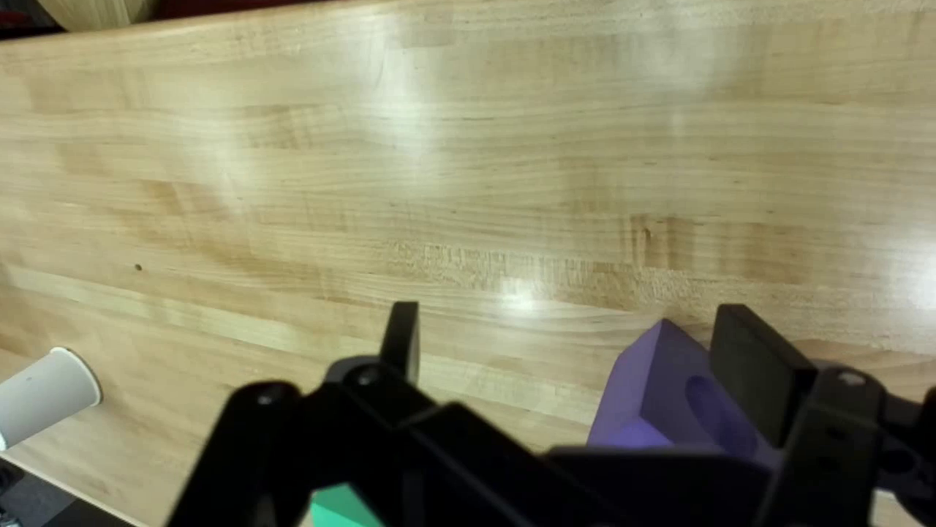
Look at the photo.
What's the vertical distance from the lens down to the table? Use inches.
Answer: The lens's height over the table is 9.7 in.
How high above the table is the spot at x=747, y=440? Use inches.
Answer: Relative to the table, the height of the spot at x=747, y=440 is 1.6 in.
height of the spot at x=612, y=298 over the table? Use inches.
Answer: Relative to the table, the height of the spot at x=612, y=298 is 0.0 in.
